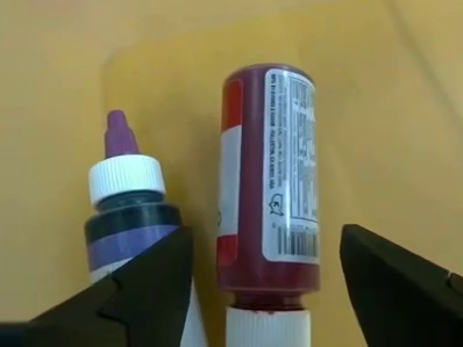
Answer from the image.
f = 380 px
Input: Looking at the gripper, is the purple bottle located at (133, 212) off to its left or its right? Answer in a sentence.
Output: I'd say left.
Input: In the wrist camera's image, what's the vertical gap between the red bottle located at (269, 203) and the gripper's pointing direction in m? A rough figure will do. Answer in a sentence.
Output: Go 0.01 meters up.
Input: Ignoring left-right and up-down, how far ahead of the fingers along the gripper's axis is the purple bottle located at (133, 212) in m? A rough figure will do. Tell me briefly.
Output: Still 0.02 meters.
